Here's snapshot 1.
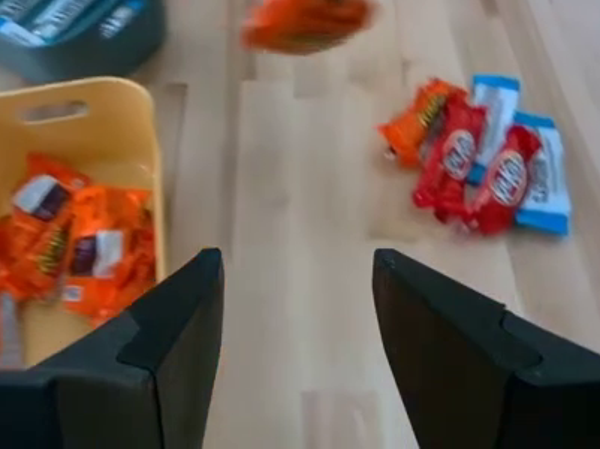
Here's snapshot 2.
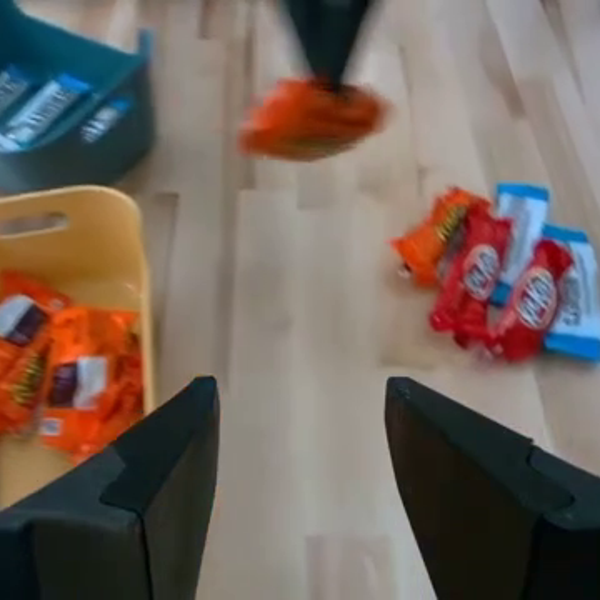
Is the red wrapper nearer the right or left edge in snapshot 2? right
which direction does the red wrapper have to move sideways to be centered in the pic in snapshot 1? left
